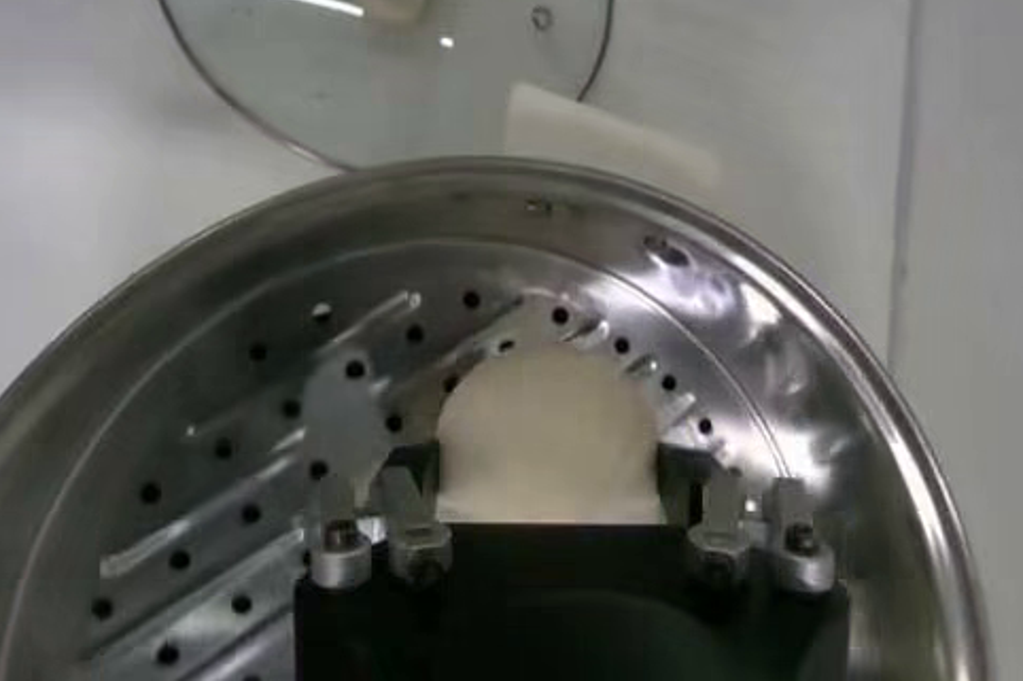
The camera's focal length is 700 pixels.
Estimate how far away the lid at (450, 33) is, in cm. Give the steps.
Physical span: about 25.8 cm
Edges: (177, 33), (608, 33)
Span in pixels = 608 - 177 = 431 px
Distance from the camera = focal length * physical span / span in pixels = 700 * 25.8 / 431 = 41.9 cm
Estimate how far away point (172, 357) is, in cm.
22.1
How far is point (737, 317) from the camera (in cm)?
23.5
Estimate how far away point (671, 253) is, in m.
0.228
